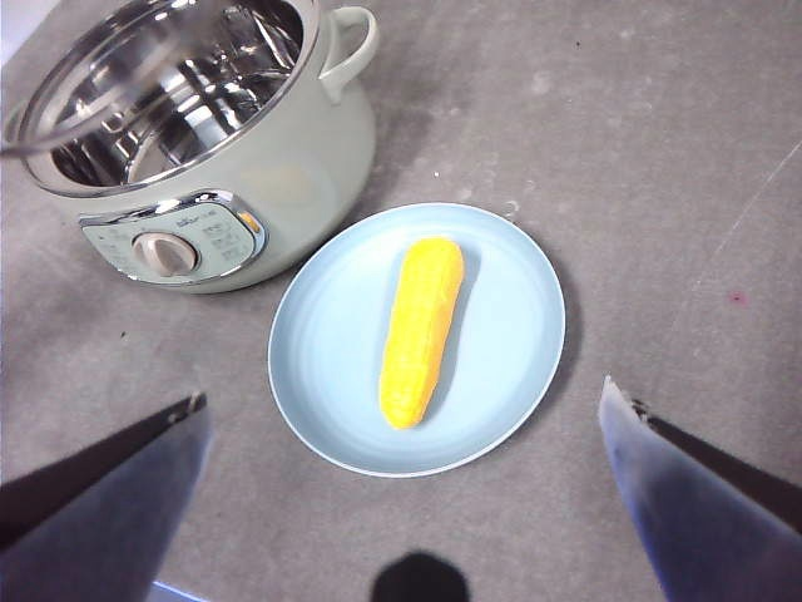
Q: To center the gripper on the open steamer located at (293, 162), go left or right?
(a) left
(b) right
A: (a)
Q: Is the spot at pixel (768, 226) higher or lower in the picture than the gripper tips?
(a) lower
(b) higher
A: (b)
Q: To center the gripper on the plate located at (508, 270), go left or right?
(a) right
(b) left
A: (a)
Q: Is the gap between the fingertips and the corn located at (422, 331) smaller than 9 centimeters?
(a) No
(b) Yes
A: (a)
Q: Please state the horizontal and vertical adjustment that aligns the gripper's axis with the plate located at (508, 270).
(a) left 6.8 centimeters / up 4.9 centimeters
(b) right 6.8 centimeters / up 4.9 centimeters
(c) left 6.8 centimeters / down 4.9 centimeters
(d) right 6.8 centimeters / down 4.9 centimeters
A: (d)
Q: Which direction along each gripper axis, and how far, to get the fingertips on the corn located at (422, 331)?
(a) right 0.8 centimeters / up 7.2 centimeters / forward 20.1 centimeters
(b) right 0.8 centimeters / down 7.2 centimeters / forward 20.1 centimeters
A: (b)
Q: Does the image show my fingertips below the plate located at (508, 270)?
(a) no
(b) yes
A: (b)
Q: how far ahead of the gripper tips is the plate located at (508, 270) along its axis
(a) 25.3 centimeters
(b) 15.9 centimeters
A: (a)
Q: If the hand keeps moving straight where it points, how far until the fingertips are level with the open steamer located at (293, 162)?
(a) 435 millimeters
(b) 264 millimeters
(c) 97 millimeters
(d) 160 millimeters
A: (b)
